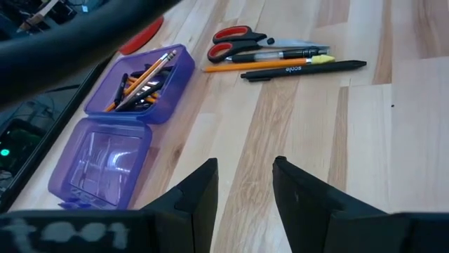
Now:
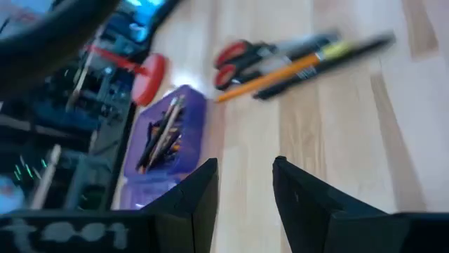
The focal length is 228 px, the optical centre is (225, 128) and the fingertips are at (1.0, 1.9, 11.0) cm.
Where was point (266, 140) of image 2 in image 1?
[241, 114]
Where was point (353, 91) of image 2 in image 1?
[323, 94]
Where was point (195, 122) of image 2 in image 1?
[179, 82]
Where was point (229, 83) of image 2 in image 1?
[222, 58]
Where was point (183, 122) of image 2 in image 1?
[166, 79]
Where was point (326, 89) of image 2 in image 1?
[304, 87]
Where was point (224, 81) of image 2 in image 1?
[218, 56]
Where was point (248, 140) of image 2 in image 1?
[225, 110]
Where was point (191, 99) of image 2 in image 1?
[182, 60]
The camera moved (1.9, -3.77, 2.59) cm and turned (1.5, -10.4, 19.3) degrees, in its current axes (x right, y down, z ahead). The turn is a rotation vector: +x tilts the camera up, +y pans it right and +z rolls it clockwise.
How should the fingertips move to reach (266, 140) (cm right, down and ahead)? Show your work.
Same point in image 1: (241, 114)
Lens distortion: small
Without the rotation = (241, 114) rotated by (-1.5, 10.4, -19.3) degrees = (278, 108)
Disparity in y = 108 - 140 = -32 px
Pixels from centre = 108 - 128 = -20 px
Depth = (focal length · move down - pixels from centre · move ahead) / disparity = (228 · (-3.77) - (-20) · 2.59) / (-32) = (-859.56 - (-51.8)) / (-32) = -807.76 / (-32) = 25.2 cm
Right of the camera = (x - centre x) · depth / focal length = (266 - 225) · 25.2 / 228 = 4.5 cm
Down from the camera = (y - centre y) · depth / focal length = (140 - 128) · 25.2 / 228 = 1.3 cm
From the fingertips = (right, down, depth) - fingertips = (4.5, 1.3, 25.2) - (1.0, 1.9, 11.0) = (3.5, -0.6, 14.2) cm
Is that point where the fingertips would close? no
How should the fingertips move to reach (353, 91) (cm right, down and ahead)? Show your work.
Same point in image 1: (323, 94)
Lens distortion: small
Without the rotation = (323, 94) rotated by (-1.5, 10.4, -19.3) degrees = (357, 57)
Disparity in y = 57 - 91 = -34 px
Pixels from centre = 57 - 128 = -71 px
Depth = (focal length · move down - pixels from centre · move ahead) / disparity = (228 · (-3.77) - (-71) · 2.59) / (-34) = (-859.56 - (-183.89)) / (-34) = -675.67 / (-34) = 19.9 cm
Right of the camera = (x - centre x) · depth / focal length = (353 - 225) · 19.9 / 228 = 11.2 cm
Down from the camera = (y - centre y) · depth / focal length = (91 - 128) · 19.9 / 228 = -3.2 cm
From the fingertips = (right, down, depth) - fingertips = (11.2, -3.2, 19.9) - (1.0, 1.9, 11.0) = (10.2, -5.1, 8.9) cm
Is that point where the fingertips would close? no
